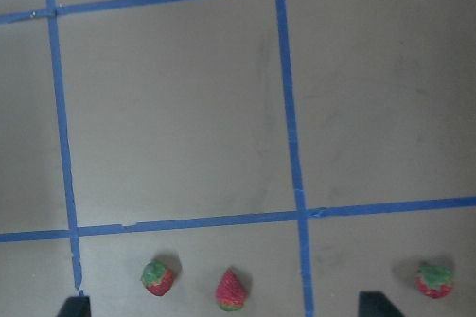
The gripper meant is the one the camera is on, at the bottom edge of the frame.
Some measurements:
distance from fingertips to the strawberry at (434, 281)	35.0 cm
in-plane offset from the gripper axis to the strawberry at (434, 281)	22.1 cm to the right, then 9.8 cm down
